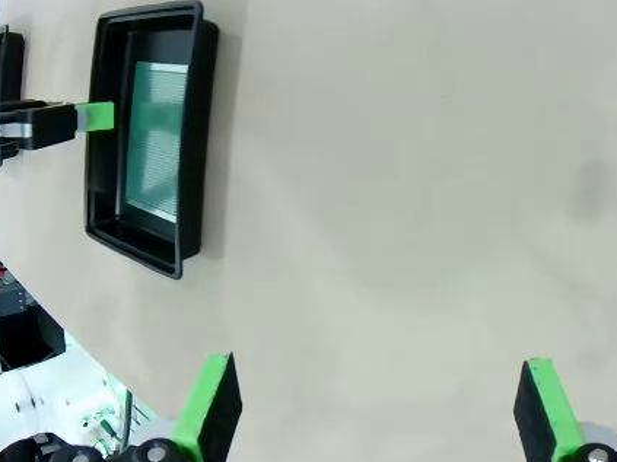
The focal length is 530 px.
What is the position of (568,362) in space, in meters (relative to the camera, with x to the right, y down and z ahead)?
(0.121, 0.063, 0.219)

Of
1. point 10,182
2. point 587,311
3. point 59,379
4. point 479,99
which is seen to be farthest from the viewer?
point 59,379

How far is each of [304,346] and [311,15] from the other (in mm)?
204

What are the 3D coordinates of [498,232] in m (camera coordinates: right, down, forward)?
(0.089, 0.001, 0.236)

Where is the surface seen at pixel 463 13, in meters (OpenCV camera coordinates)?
(0.073, -0.106, 0.230)

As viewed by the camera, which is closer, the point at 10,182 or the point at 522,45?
the point at 522,45

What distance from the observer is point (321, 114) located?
0.966 feet

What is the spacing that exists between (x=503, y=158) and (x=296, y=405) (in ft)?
0.70

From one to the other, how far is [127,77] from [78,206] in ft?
0.55

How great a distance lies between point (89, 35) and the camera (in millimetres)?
472

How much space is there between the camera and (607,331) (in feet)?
0.67

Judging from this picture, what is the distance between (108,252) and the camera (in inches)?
19.06

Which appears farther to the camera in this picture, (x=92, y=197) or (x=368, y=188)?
(x=92, y=197)

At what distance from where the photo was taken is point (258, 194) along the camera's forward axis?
335mm

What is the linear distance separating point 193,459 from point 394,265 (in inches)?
7.60

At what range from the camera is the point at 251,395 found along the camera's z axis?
1.216 ft

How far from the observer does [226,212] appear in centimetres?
35.9

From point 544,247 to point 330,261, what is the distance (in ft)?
0.41

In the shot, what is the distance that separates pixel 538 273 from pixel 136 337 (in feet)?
1.23

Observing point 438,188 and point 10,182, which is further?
point 10,182

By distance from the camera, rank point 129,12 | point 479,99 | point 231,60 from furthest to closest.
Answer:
point 129,12, point 231,60, point 479,99

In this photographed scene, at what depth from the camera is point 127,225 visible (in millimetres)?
451

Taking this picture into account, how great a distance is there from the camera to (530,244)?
225 mm
